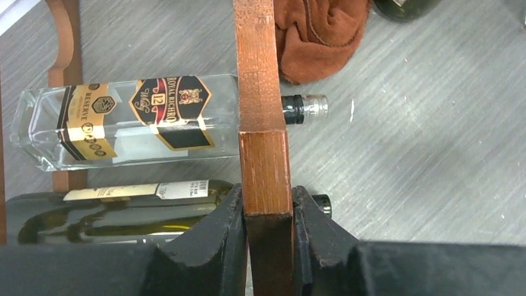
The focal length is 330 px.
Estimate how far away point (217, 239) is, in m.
0.09
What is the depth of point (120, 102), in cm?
28.4
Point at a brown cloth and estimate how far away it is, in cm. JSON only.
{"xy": [322, 8], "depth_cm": 33.1}
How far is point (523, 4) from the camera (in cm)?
36.8
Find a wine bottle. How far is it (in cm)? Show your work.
Position in the image: (158, 120)
Edge pixels: (121, 82), (128, 163)
Size in the image = √((128 − 121)² + (163 − 82)²) = 81 px
Actual size ≈ 7.4 cm
Depth = focal length × actual size / size in the image = 330 × 7.4 / 81 = 30.1 cm
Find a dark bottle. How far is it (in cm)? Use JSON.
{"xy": [137, 213], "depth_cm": 27.9}
